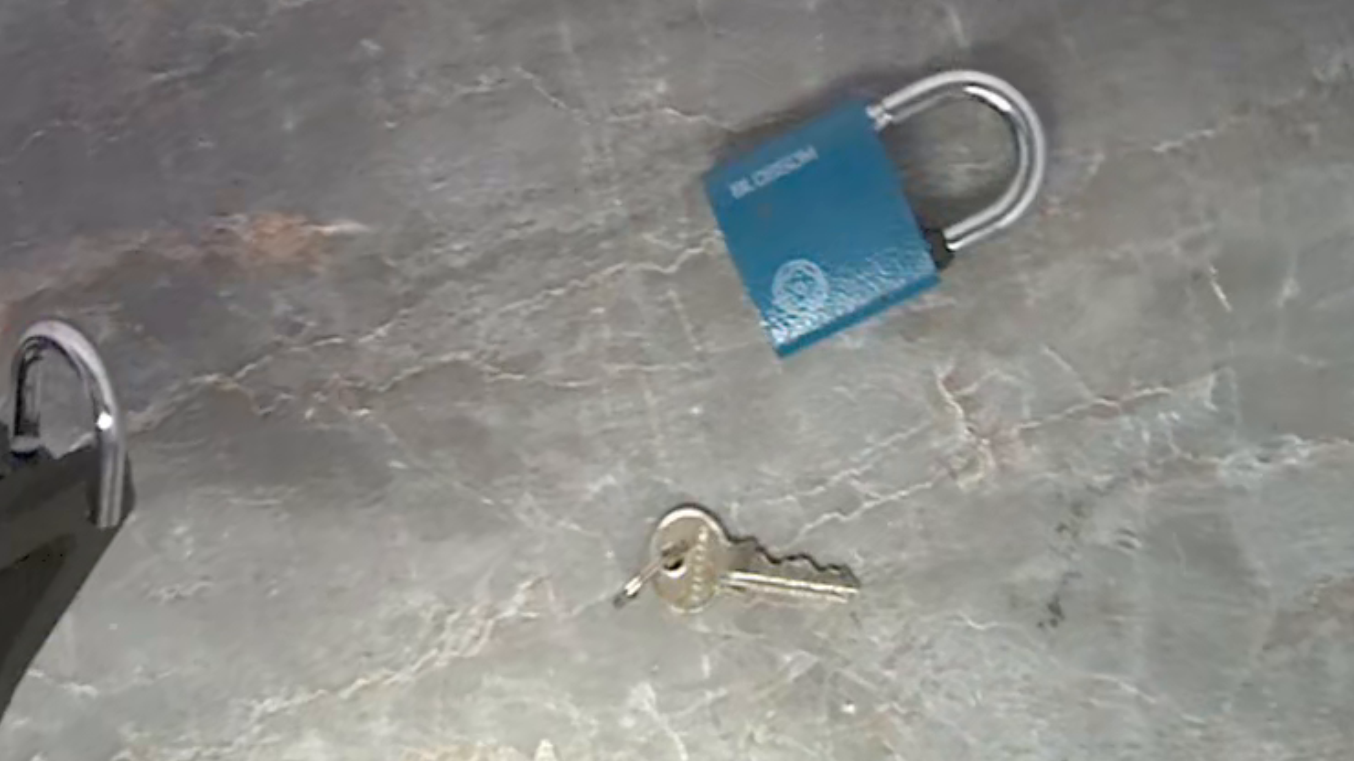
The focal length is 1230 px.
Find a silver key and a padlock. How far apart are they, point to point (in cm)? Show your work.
Silver key: at (698, 560), depth: about 25.2 cm
Padlock: at (831, 247), depth: about 23.2 cm
Offset across the image: about 6.4 cm
Depth offset = 25.2 - 23.2 = 2.0 cm
Total distance = sqrt(offset across the image^2 + depth offset^2) = sqrt(6.4^2 + 2.0^2) = 6.7 cm
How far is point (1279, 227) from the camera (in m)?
0.23
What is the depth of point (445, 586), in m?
0.27
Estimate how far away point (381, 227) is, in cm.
26.9
